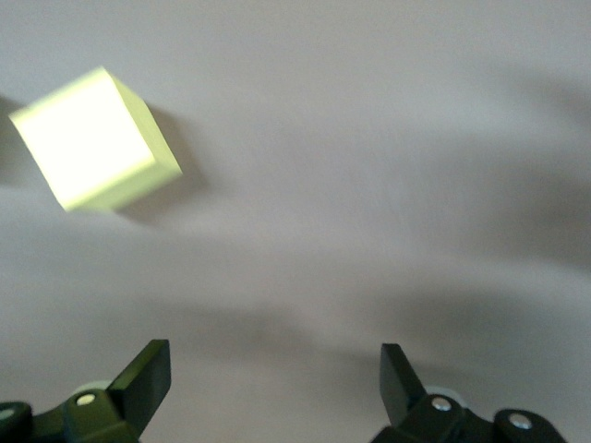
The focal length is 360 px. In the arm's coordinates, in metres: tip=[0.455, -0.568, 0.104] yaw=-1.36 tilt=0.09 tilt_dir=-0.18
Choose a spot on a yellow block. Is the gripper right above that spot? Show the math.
Yellow block: at (93, 138)
Going straight down, the gripper lands at: (280, 305)
Gap right in the image ≈ -0.108 m
Gap up in the image ≈ 0.114 m
Image right, in the arm's axes = (cos(yaw), sin(yaw)) = (cos(-1.36), sin(-1.36)) = (0.209, -0.978)
Image up, in the arm's axes = (-sin(yaw), cos(yaw)) = (0.978, 0.209)
Move = gap right · image right + gap up · image up = -0.108 · (0.209, -0.978) + 0.114 · (0.978, 0.209) = (0.089, 0.129) m
New position = tip + move = (0.455, -0.568) + (0.089, 0.129) = (0.544, -0.439) m
Distance to move = √(0.089² + 0.129²) = 0.157 m
Lined up (within 0.02 m)? 0.157 ≥ 0.02, so no
